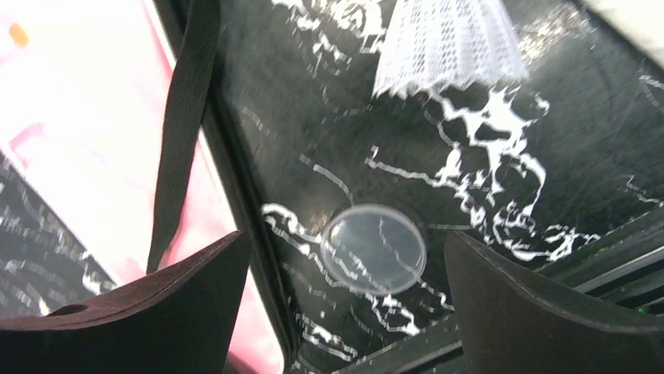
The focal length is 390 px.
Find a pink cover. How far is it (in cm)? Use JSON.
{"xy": [72, 70], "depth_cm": 21.2}
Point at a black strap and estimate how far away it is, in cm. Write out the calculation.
Pixel: (193, 71)
Opposite edges: (165, 119), (199, 127)
Size in pixels = sqrt((199 - 165)^2 + (127 - 119)^2) = 35 px
Physical size: about 1.8 cm
Distance = focal length * physical size / size in pixels = 390 * 1.8 / 35 = 20.1 cm
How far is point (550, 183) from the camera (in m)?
0.206
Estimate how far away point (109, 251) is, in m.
0.278
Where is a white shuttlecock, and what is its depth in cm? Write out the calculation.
Pixel: (451, 43)
Opposite edges: (385, 38), (509, 20)
Size in pixels = sqrt((509 - 385)^2 + (38 - 20)^2) = 125 px
Physical size: about 5.6 cm
Distance = focal length * physical size / size in pixels = 390 * 5.6 / 125 = 17.5 cm
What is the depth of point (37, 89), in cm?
22.2
